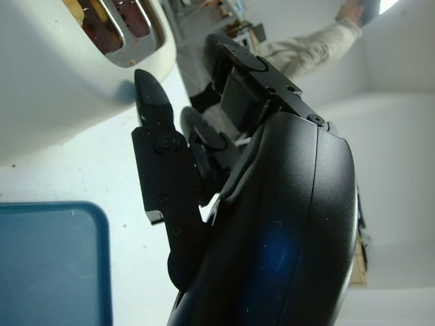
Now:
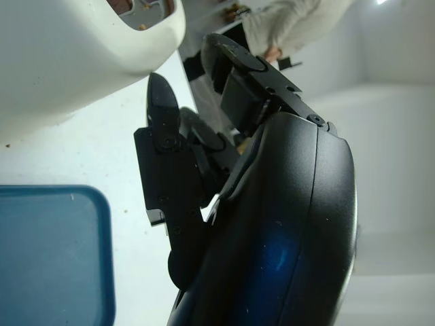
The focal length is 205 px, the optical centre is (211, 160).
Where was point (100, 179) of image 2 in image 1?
[100, 195]
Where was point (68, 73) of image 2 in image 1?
[65, 107]
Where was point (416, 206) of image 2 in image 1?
[426, 216]
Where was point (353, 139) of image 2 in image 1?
[358, 148]
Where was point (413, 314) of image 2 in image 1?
out of view
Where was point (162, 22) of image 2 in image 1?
[153, 55]
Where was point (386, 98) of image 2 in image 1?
[389, 106]
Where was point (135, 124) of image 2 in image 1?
hidden
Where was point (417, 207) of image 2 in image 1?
[427, 217]
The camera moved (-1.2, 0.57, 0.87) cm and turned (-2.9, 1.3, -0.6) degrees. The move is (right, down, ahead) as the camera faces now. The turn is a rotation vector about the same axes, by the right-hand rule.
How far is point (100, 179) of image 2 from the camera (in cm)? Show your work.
Match in image 1: (100, 195)
Lens distortion: small
With the camera's turn undone = (100, 195) rotated by (2.9, -1.3, 0.6) degrees = (94, 184)
Parallax in x = 94 - 100 = -6 px, too small to triangulate
Depth ≈ 24.8 cm
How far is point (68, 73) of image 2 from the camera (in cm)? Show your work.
Match in image 1: (65, 107)
Lens distortion: small
With the camera's turn undone = (65, 107) rotated by (2.9, -1.3, 0.6) degrees = (56, 93)
Parallax in y = 93 - 73 = 20 px
Pixels from centre = 93 - 160 = -67 px
Depth = (focal length · move down - pixels from centre · move ahead) / parallax = (205 · 0.57 - (-67) · 0.87) / 20 = (116.85 - (-58.29)) / 20 = 175.14 / 20 = 8.8 cm
